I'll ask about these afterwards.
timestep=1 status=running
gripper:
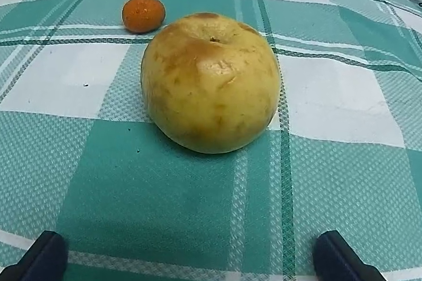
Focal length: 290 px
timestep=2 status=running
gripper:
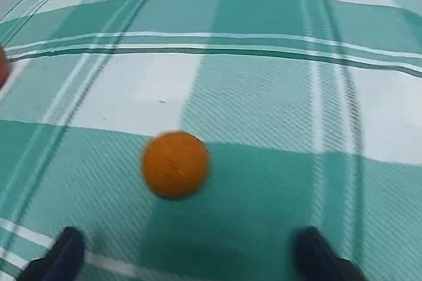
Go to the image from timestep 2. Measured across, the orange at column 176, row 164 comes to 3.1 cm.
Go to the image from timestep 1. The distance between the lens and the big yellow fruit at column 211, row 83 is 10.3 cm.
